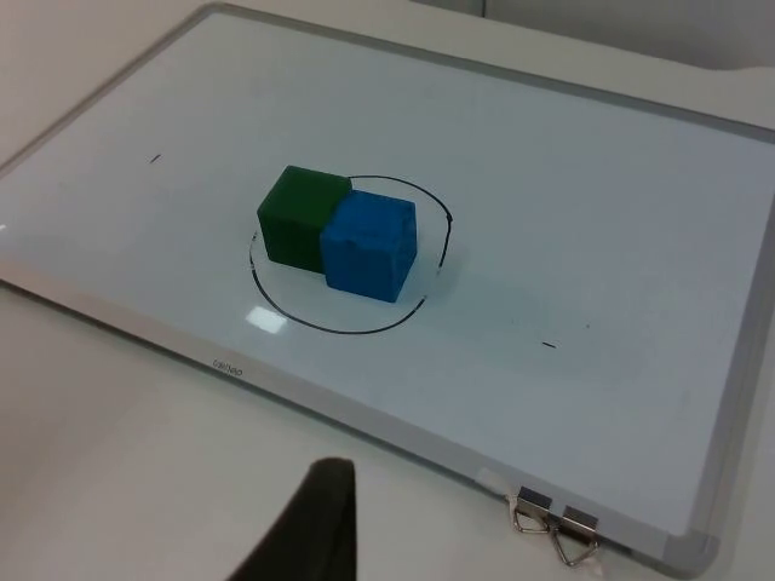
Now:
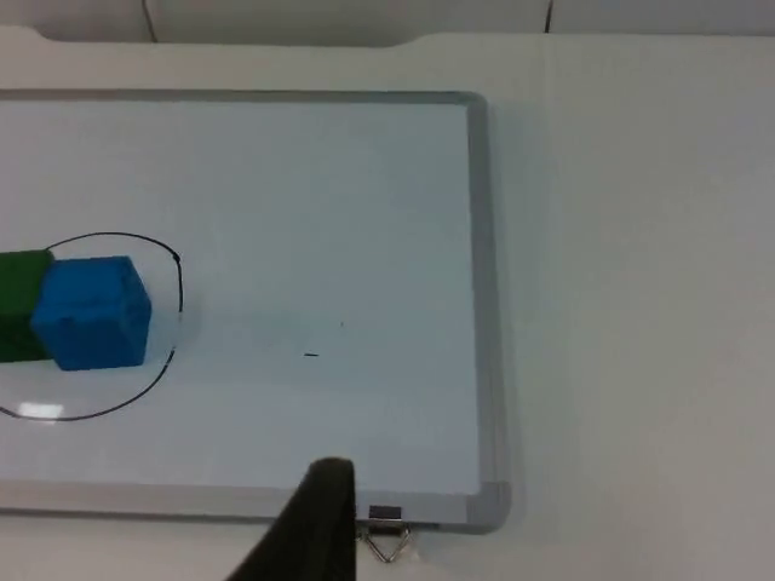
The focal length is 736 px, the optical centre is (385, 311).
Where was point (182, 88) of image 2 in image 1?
[498, 64]
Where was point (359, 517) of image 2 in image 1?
[551, 512]
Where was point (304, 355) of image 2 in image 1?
[541, 343]
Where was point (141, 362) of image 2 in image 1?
[393, 300]
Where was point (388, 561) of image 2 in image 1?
[568, 563]
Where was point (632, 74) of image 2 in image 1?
out of view
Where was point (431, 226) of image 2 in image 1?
[711, 259]
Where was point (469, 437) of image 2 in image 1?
[688, 479]
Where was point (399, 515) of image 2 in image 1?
[593, 525]
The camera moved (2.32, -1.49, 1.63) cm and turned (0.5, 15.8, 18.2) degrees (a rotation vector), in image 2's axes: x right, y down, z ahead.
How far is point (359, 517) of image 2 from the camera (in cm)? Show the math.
Match in image 1: (551, 512)
Lens distortion: small
With the camera's turn undone = (551, 512) rotated by (-0.5, -15.8, -18.2) degrees = (402, 483)
Disparity in x = 402 − 359 = 43 px
Pixels from centre = 402 − 385 = 17 px
Depth = (focal length × move right − pixels from centre × move ahead) ÷ disparity = (736 × 2.32 − 17 × 1.63) ÷ 43 = (1707.52 − 27.71) ÷ 43 = 1679.81 ÷ 43 = 39.1 cm
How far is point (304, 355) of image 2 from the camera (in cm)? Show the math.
Match in image 1: (541, 343)
Lens distortion: small
With the camera's turn undone = (541, 343) rotated by (-0.5, -15.8, -18.2) degrees = (342, 331)
Disparity in x = 342 − 304 = 38 px
Pixels from centre = 342 − 385 = -43 px
Depth = (focal length × move right − pixels from centre × move ahead) ÷ disparity = (736 × 2.32 − (-43) × 1.63) ÷ 38 = (1707.52 − (-70.09)) ÷ 38 = 1777.61 ÷ 38 = 46.8 cm
